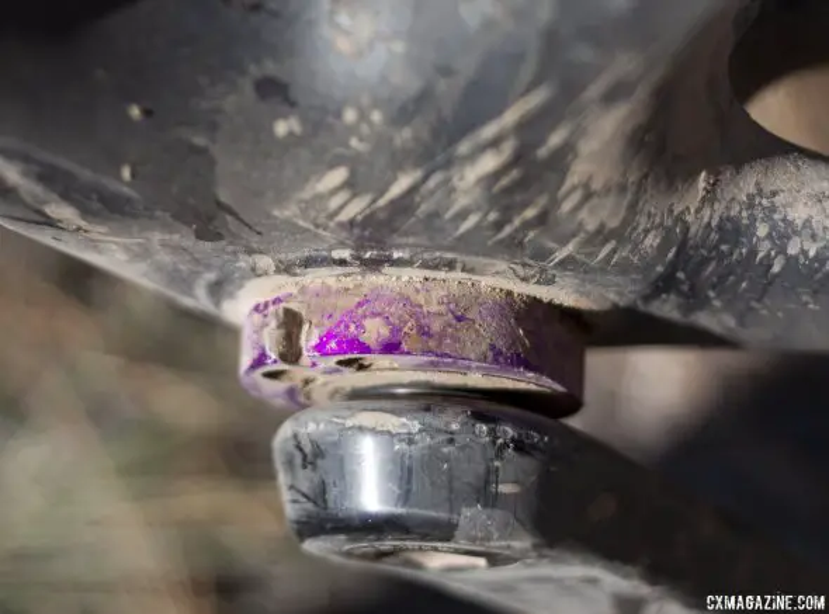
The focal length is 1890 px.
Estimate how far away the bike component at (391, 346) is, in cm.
21.6
